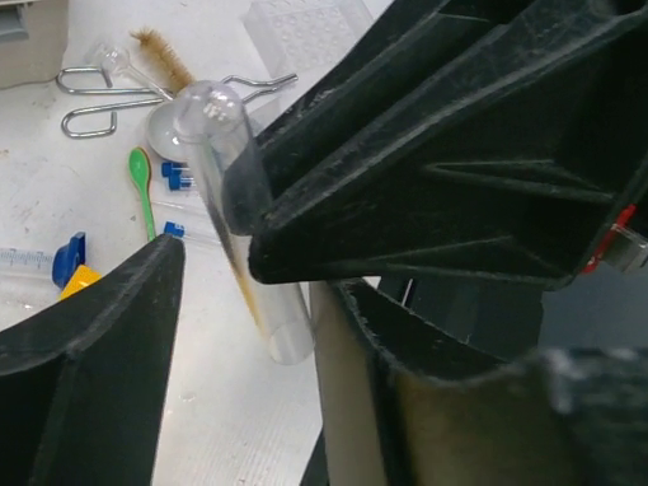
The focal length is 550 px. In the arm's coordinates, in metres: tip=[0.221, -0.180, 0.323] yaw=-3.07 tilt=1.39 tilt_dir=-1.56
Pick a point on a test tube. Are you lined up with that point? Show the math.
Test tube: at (210, 111)
Spot straight below the gripper: (242, 249)
Error right in the picture ≈ -0.021 m
Error up in the picture ≈ -0.004 m
Picture right, in the arm's axes = (cos(yaw), sin(yaw)) = (cos(-3.07), sin(-3.07)) = (-0.997, -0.072)
Picture up, in the arm's axes = (-sin(yaw), cos(yaw)) = (0.072, -0.997)
Move = error right · picture right + error up · picture up = -0.021 · (-0.997, -0.072) + (-0.004) · (0.072, -0.997) = (0.021, 0.005) m
Goal = tip + move = (0.221, -0.180) + (0.021, 0.005) = (0.242, -0.175) m
Length of the move = √(0.021² + 0.005²) = 0.022 m
Lined up (within 0.02 m)? 0.022 ≥ 0.02, so no
